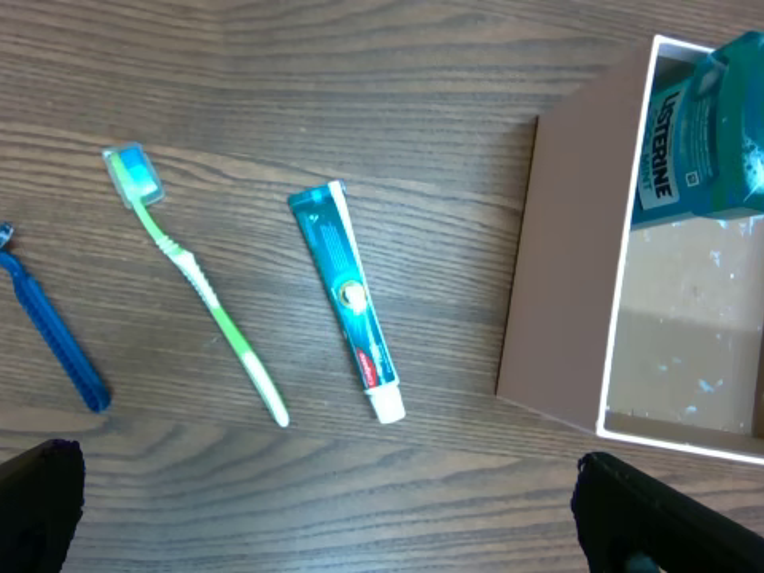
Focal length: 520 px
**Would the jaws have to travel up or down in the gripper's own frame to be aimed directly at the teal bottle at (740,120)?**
Up.

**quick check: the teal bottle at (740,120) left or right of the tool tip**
Right.

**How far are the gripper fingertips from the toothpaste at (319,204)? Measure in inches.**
9.0 in.

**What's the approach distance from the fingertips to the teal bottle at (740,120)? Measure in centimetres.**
14.3 cm.

